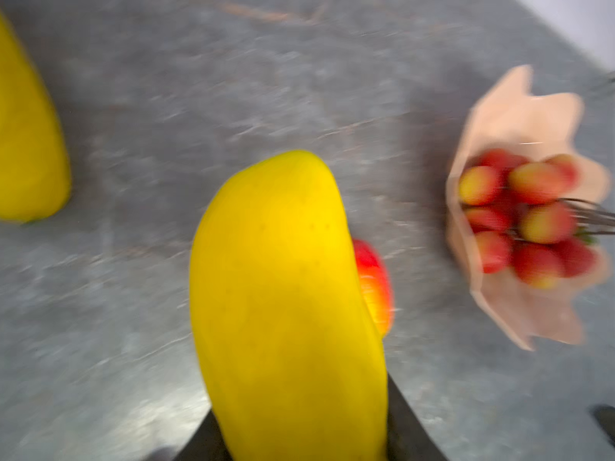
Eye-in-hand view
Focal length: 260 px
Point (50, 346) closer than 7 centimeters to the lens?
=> No
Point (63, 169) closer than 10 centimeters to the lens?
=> No
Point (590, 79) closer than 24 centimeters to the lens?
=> No
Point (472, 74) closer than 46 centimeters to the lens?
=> Yes
